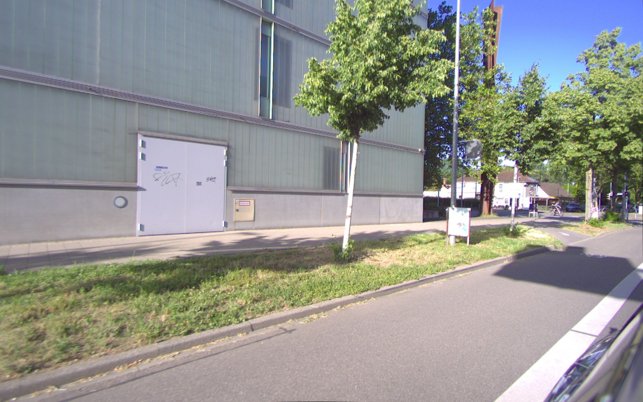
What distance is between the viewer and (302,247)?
28.1ft

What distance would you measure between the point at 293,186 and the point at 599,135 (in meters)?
18.6

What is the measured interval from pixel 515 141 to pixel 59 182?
50.7 ft

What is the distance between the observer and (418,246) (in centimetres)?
952

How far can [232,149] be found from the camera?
1103 cm

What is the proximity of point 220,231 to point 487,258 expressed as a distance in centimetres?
752

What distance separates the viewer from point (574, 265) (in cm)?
799

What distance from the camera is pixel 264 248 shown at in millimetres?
8146

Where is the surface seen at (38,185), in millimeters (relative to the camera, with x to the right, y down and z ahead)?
(-6517, -275, 7765)

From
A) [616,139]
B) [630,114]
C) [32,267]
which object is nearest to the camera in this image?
[32,267]

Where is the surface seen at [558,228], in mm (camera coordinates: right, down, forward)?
(13165, 1634, 18151)

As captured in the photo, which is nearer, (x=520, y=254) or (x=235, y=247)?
(x=235, y=247)

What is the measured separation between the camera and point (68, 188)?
26.6 feet

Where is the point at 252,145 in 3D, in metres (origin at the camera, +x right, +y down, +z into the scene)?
(-2.27, -1.73, 11.53)

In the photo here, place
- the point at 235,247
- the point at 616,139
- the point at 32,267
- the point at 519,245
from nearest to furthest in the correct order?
1. the point at 32,267
2. the point at 235,247
3. the point at 519,245
4. the point at 616,139

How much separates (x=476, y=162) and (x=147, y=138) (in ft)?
75.5

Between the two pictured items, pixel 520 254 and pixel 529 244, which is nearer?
pixel 520 254

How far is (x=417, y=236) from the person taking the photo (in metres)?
11.0

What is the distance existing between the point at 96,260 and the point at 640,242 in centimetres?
1846

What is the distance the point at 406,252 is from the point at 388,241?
1705mm

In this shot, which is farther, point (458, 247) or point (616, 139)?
point (616, 139)

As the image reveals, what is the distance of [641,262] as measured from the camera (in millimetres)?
8512

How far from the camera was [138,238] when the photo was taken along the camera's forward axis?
8600 mm
